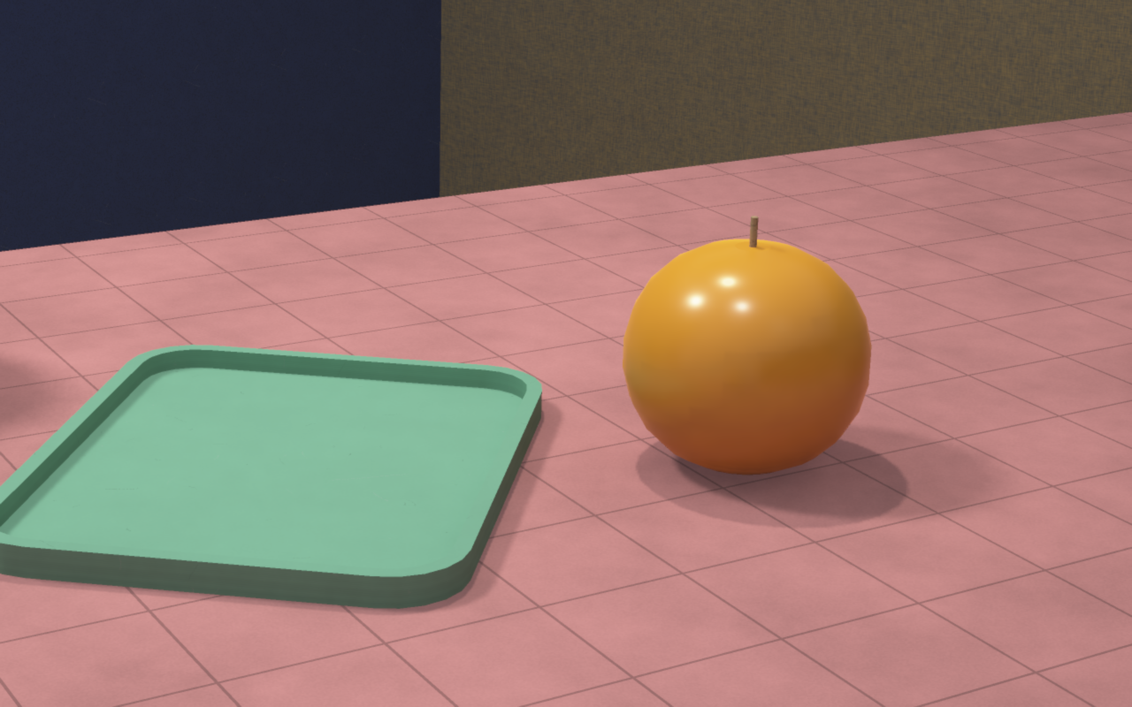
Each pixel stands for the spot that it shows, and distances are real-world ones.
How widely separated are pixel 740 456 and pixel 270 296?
0.28 meters

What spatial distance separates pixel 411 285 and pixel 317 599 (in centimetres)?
31.8

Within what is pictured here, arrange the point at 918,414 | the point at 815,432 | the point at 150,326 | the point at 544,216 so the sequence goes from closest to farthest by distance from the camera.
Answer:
the point at 815,432 → the point at 918,414 → the point at 150,326 → the point at 544,216

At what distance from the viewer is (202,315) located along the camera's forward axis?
34.99 inches

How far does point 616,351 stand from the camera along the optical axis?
0.86 meters

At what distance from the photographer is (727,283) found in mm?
707

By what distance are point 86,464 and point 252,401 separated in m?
0.08

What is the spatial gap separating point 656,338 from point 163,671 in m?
0.20

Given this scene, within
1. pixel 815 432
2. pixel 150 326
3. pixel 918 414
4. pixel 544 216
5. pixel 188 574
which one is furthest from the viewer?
pixel 544 216

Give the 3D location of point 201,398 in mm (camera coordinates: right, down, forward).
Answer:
(-132, 16, 788)

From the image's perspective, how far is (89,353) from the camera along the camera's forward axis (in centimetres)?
84.0

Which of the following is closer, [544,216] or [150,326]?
[150,326]

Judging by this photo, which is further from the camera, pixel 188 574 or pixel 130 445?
pixel 130 445

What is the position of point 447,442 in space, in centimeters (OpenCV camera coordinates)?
(-4.1, 3.1, 75.3)

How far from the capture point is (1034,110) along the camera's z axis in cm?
330.4

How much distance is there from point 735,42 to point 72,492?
3.01m

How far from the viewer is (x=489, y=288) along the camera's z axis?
935 millimetres

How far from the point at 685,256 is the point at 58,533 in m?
0.22

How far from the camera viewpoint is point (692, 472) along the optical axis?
2.431ft

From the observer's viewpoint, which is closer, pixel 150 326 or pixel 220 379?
pixel 220 379

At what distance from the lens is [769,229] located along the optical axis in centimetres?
103.8

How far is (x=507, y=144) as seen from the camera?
3.99 m

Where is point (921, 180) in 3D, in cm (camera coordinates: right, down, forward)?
(18.5, -9.0, 113.6)
